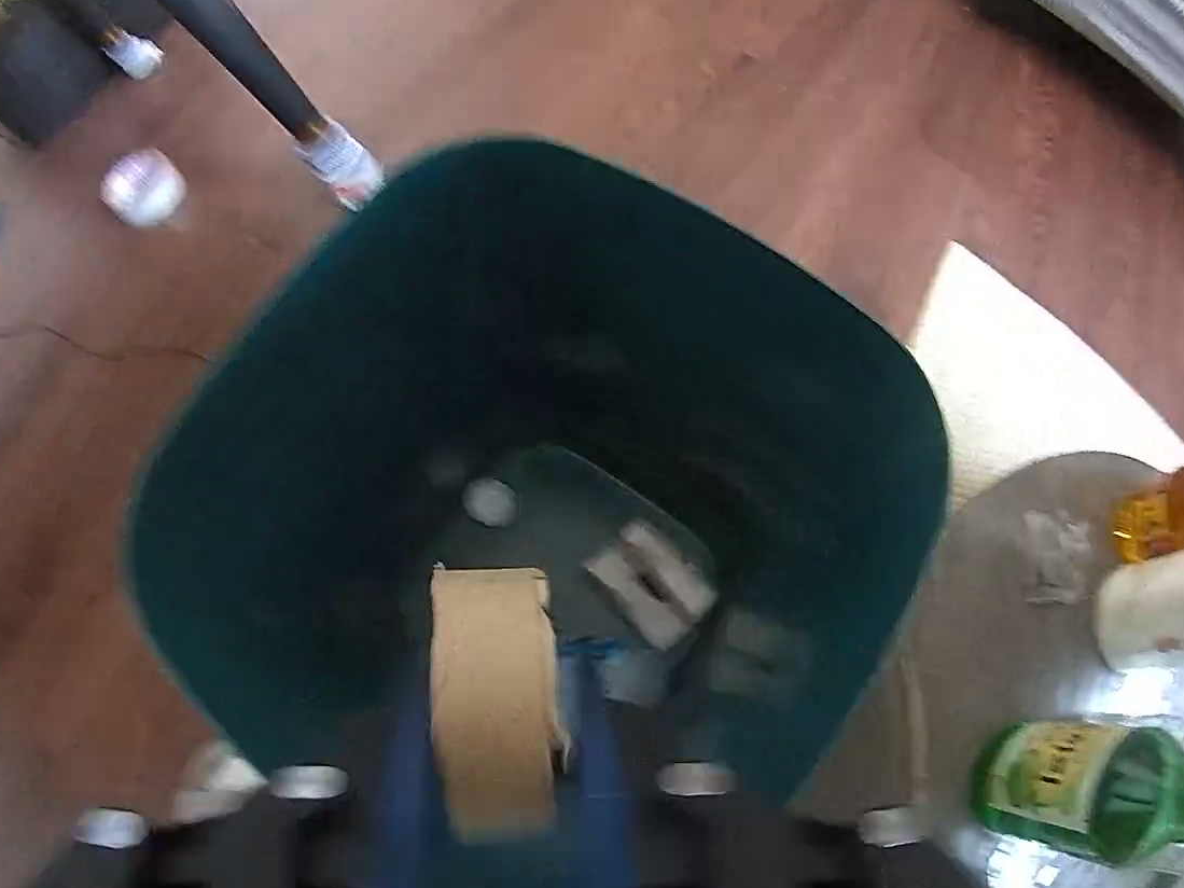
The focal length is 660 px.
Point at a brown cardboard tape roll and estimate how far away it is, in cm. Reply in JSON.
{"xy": [498, 695], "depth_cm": 9.3}
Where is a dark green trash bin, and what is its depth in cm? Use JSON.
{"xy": [309, 404], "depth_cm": 25.5}
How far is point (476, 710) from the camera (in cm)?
9.3
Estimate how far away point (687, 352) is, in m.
0.275
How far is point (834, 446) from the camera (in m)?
0.233
